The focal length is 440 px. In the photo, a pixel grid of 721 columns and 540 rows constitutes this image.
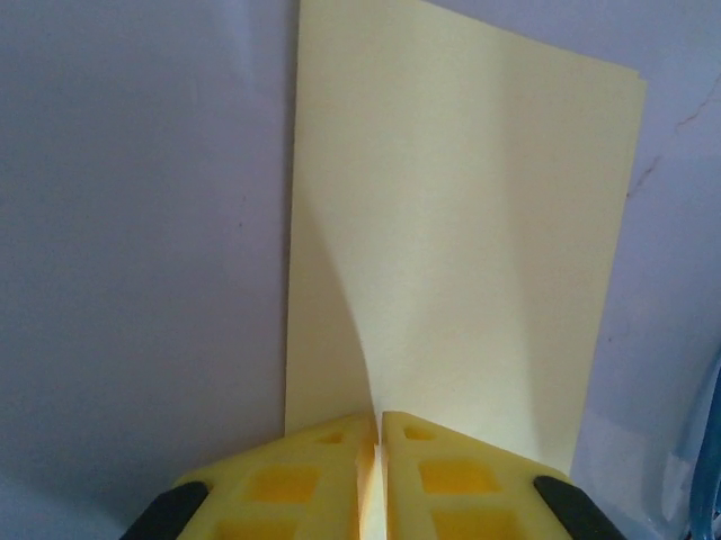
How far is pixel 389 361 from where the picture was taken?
0.299 feet

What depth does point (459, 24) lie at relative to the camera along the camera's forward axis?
80 mm

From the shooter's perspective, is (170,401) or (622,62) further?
(622,62)

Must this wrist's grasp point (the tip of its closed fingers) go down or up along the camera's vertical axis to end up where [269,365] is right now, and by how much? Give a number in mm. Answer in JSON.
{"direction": "up", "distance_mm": 18}

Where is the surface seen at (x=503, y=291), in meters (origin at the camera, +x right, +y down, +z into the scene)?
(0.034, 0.005, 0.105)

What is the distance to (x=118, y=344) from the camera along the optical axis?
0.208 feet

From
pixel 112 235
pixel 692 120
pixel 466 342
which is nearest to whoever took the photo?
pixel 112 235

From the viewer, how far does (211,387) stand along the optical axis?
72mm

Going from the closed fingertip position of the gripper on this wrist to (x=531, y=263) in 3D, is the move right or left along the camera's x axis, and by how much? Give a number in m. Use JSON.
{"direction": "right", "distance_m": 0.040}

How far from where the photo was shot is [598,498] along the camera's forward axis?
16.0 centimetres

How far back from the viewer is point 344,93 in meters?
0.07

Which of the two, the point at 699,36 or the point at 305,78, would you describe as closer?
the point at 305,78

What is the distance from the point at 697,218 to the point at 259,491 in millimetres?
161

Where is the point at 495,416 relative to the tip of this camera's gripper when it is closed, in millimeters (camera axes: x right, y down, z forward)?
(33, 4, 22)

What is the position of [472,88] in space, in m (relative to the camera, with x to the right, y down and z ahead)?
(0.022, -0.035, 0.086)

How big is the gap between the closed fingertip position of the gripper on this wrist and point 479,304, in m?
0.04

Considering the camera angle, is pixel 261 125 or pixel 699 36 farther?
pixel 699 36

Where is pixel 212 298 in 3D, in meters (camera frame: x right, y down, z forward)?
(-0.023, 0.005, 0.069)

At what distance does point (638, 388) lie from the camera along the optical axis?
15.5cm

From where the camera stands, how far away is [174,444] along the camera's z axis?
71mm

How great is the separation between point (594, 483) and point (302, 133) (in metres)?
0.16

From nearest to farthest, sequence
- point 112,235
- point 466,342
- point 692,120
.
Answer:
point 112,235 < point 466,342 < point 692,120

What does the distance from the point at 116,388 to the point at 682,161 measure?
0.16 meters

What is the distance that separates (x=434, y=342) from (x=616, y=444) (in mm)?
107

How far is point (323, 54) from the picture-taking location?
69 millimetres

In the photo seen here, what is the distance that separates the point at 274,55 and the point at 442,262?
50 millimetres

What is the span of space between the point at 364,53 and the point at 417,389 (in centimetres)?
6.8
